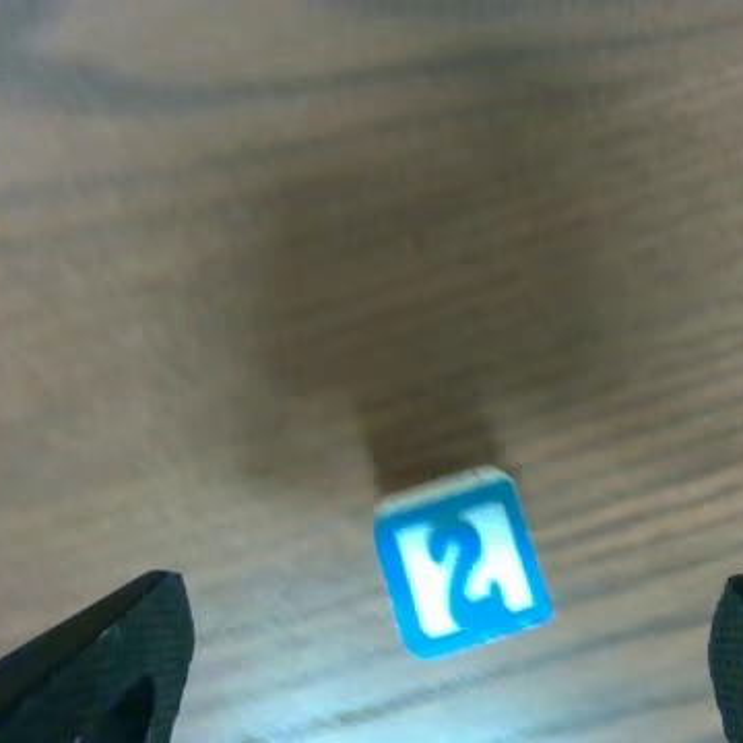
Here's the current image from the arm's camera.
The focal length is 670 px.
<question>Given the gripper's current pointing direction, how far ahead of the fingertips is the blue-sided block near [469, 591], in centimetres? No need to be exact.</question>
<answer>around 3 cm</answer>
